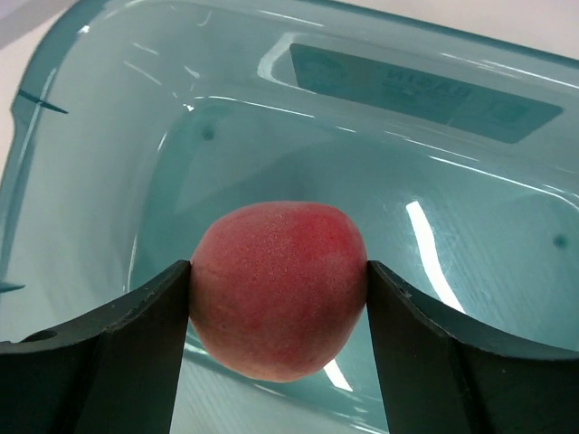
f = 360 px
[request] Give me the depth of the teal tub at (271,127).
[reply] 23.3 centimeters
[request] Report the depth difference of the point at (418,210) with respect to the point at (176,42).
[reply] 4.7 centimeters
[request] I'm checking: the point at (402,259) further than 44 centimeters from the camera? (Y/N)
[reply] N
[request] Give the depth of the point at (200,157) relative to the camera.
[reply] 24.5 centimeters
